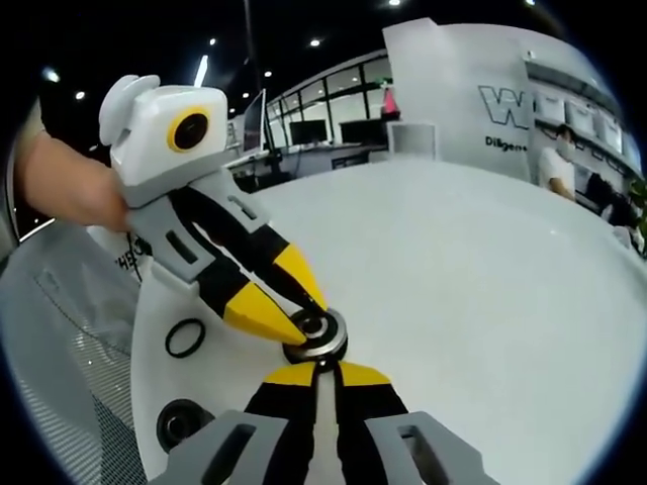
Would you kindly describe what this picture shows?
Two grippers with yellow and black fingertips, one held by a person, meet at a round black and silver part on a white table in an office-like room.

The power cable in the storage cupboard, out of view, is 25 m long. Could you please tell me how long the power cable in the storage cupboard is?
25 m

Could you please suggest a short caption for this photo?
Hand-held grippers at a white table

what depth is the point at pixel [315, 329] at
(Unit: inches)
5.0 in

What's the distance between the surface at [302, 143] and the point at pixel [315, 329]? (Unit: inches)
108.1 in

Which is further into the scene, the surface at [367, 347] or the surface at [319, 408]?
The surface at [367, 347]

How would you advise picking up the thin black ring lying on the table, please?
Pinch its rim gently

